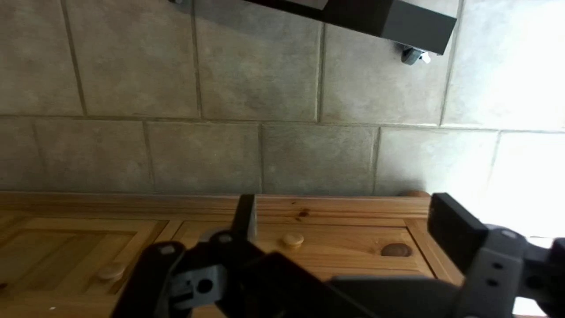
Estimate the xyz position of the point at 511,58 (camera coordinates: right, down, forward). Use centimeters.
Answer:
(53.7, -24.3, 76.7)

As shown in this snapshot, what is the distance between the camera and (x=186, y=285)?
11.1cm

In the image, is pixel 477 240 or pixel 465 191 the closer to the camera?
pixel 477 240

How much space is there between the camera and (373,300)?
0.288ft

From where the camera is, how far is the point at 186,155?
880 mm

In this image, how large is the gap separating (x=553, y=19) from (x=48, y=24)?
1.182 metres

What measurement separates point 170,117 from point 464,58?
0.743 m

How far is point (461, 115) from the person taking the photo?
81.8 centimetres

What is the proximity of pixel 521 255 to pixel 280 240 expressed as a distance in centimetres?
60.8

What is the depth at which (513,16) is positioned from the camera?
736mm

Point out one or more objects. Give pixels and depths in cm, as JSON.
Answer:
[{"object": "round knob", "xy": [293, 239], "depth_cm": 68.2}]

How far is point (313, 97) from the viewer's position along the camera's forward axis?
0.814m

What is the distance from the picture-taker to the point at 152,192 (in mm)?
922

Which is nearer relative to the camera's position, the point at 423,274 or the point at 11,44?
the point at 423,274

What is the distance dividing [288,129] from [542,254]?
745 millimetres

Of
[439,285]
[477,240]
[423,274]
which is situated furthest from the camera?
[423,274]

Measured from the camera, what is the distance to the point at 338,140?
33.40 inches

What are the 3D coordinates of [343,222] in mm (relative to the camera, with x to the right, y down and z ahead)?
(138, 146, 763)
